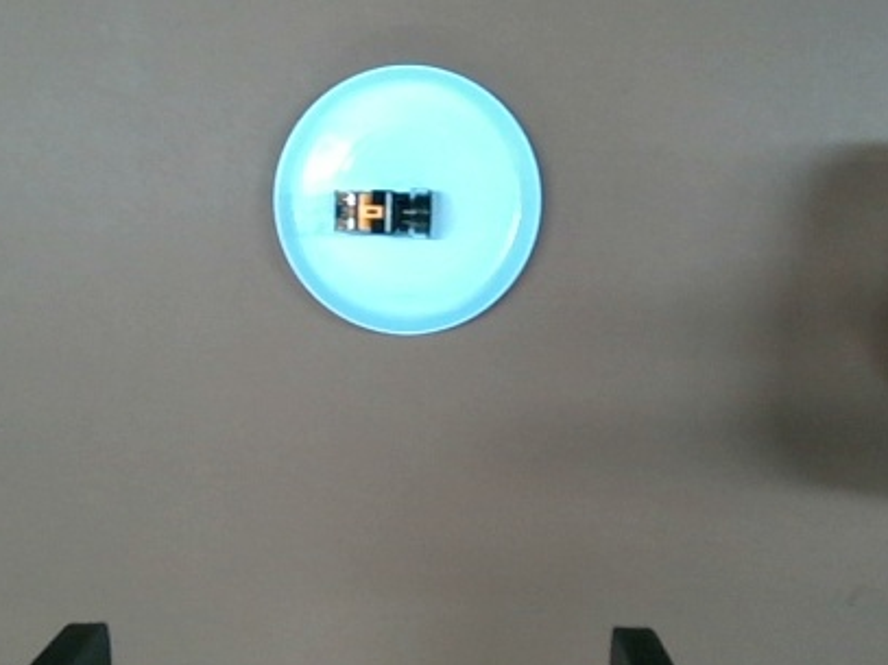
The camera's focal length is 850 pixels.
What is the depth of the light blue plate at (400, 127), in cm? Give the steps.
Actual span ≈ 18.6 cm
Opposite edges: (313, 293), (501, 105)
Span in pixels = √((501 − 313)² + (293 − 105)²) = 266 px
Distance = focal length × actual span ÷ span in pixels = 850 × 18.6 ÷ 266 = 59.4 cm
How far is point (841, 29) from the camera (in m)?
0.581
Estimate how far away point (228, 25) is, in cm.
59.1
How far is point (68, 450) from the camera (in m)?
0.644
